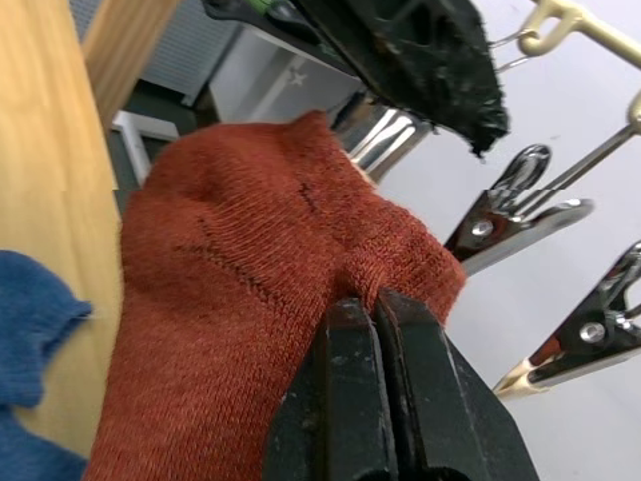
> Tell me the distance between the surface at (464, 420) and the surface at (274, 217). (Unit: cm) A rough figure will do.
Roughly 6 cm in a straight line.
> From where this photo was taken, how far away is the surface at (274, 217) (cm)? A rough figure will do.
The camera is 12 cm from the surface at (274, 217).
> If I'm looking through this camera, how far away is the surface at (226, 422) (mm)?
Estimated at 91 mm.
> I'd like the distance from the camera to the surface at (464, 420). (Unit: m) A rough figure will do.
It's roughly 0.06 m from the lens.
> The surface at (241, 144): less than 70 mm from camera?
no
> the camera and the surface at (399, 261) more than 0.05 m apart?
yes
